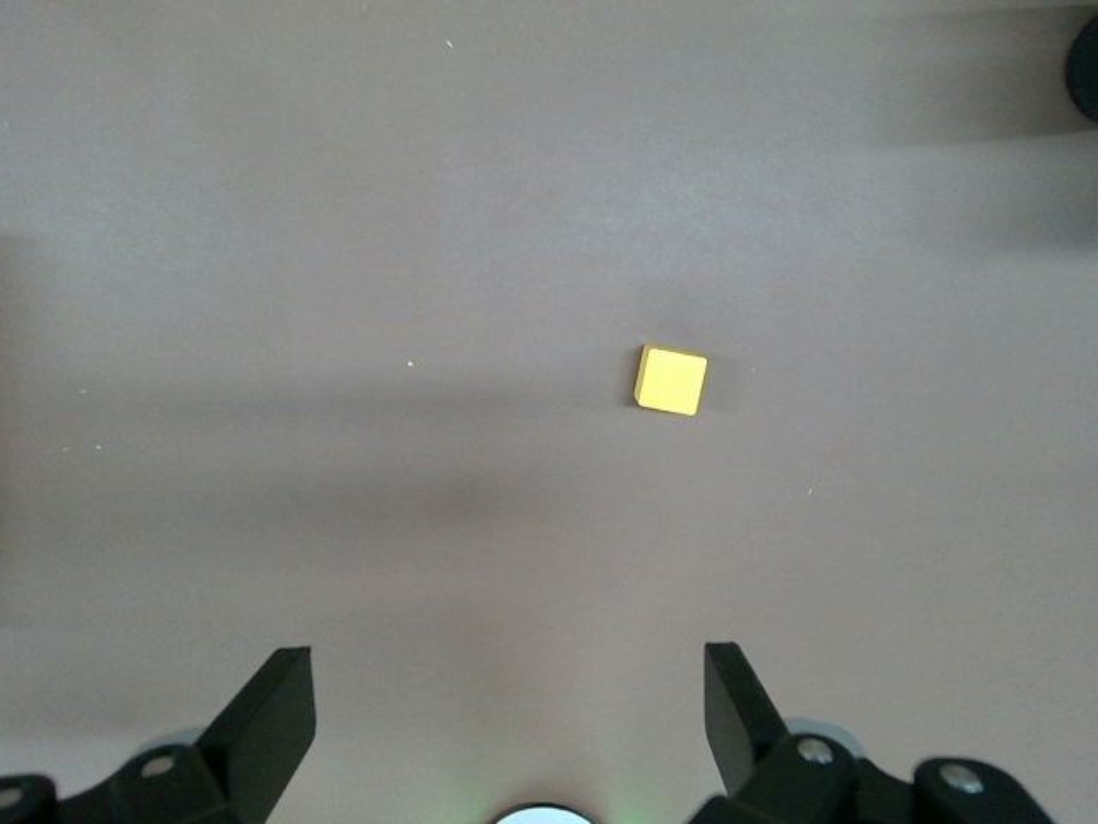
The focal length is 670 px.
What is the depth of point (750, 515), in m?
0.63
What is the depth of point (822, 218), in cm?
57.5
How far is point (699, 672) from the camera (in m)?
0.66
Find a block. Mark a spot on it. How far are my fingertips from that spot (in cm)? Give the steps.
Where the fingertips would meet: at (509, 656), depth ≈ 16.4 cm
Block: at (669, 380), depth ≈ 56.1 cm
Ahead = object depth - fingertip depth = 56.1 - 16.4 = 39.7 cm
Right of the fingertips ≈ 10.9 cm
Down from the fingertips ≈ -8.9 cm
Distance = √(ahead² + right² + down²) = √(39.7² + 10.9² + (-8.9)²) = 42.1 cm
